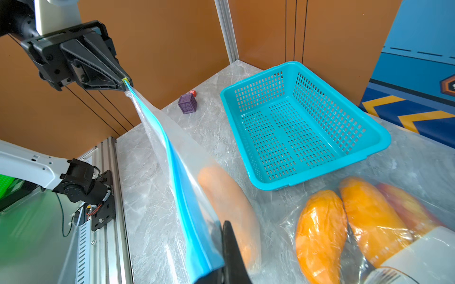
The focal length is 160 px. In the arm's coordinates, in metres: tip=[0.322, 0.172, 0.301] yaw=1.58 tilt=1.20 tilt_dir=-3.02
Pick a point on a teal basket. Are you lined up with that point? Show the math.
Teal basket: at (302, 131)
Where the gripper would land if lowered vertically: (263, 271)
Gap right in the image: about 0.158 m
Gap up in the image: about 0.298 m
Image right, in the arm's axes = (cos(yaw), sin(yaw)) = (cos(1.58), sin(1.58)) = (-0.009, 1.000)
Image up, in the arm's axes = (-sin(yaw), cos(yaw)) = (-1.000, -0.009)
Move = gap right * image right + gap up * image up = 0.158 * (-0.009, 1.000) + 0.298 * (-1.000, -0.009) = (-0.299, 0.155) m
New position = tip + move = (0.322, 0.172) + (-0.299, 0.155) = (0.023, 0.327) m
Length of the move = sqrt((-0.299)^2 + 0.155^2) = 0.337 m
Lined up (within 0.02 m)? 0.337 >= 0.02, so no
